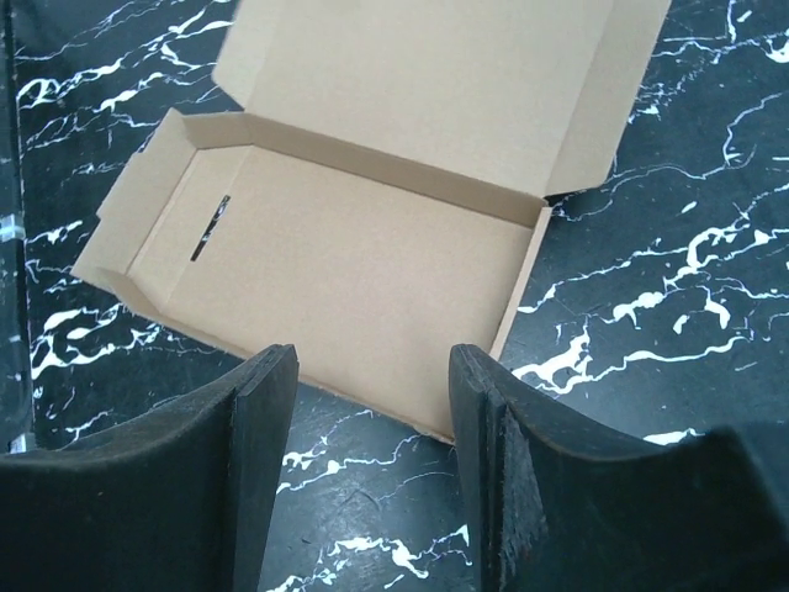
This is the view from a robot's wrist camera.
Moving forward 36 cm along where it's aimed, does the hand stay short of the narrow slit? No.
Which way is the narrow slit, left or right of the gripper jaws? Left.
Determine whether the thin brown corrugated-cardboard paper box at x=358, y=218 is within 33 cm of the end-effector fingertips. Yes.
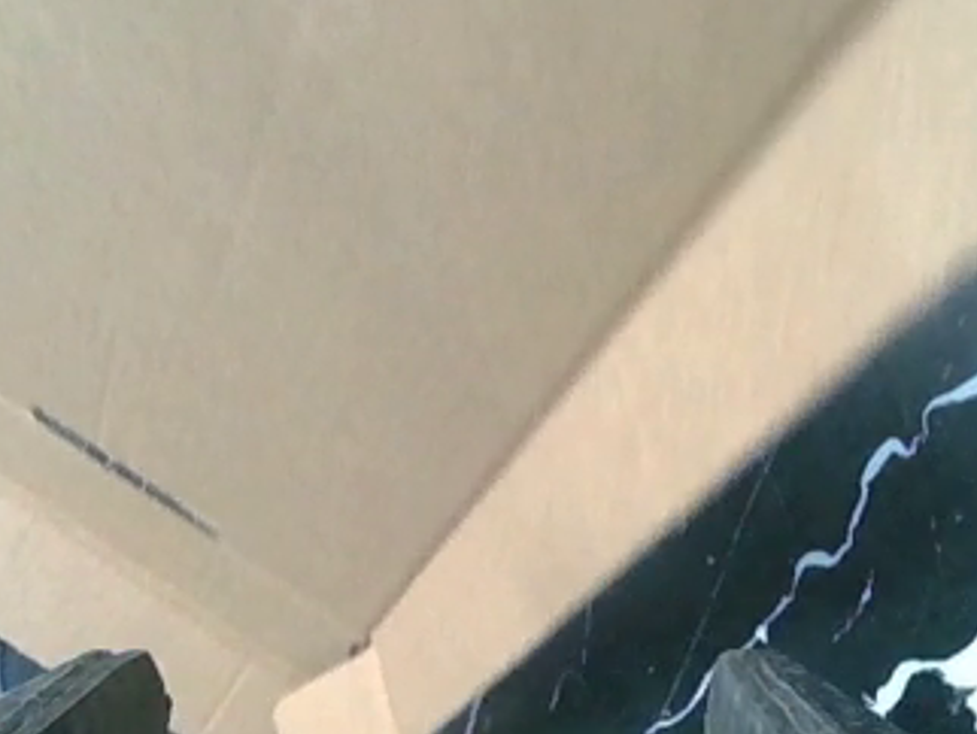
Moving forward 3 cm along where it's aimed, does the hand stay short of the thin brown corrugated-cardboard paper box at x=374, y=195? Yes.
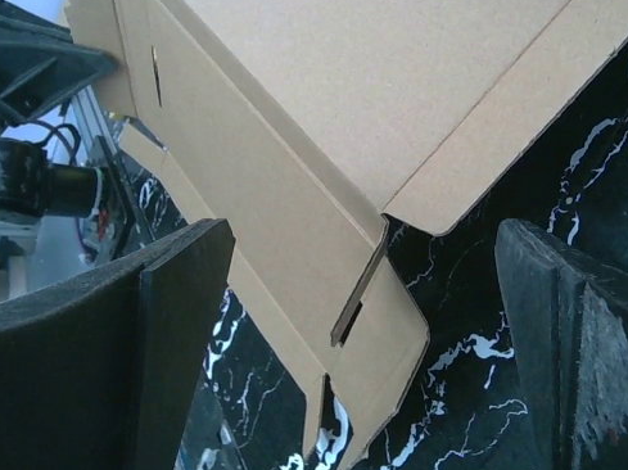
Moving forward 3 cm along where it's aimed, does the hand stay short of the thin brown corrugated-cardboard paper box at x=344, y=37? Yes.
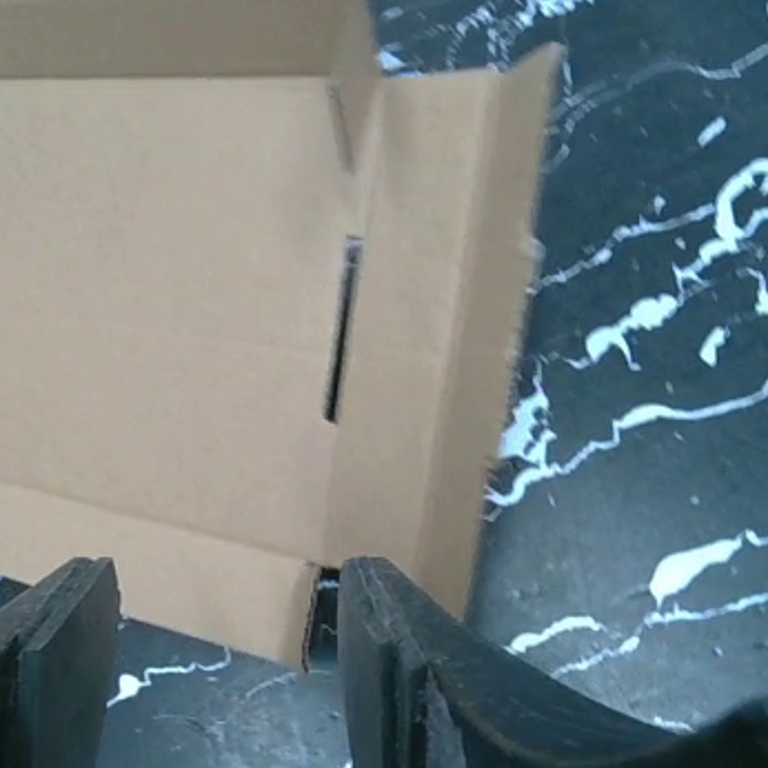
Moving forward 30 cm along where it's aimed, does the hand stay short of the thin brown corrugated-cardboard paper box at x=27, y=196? No.
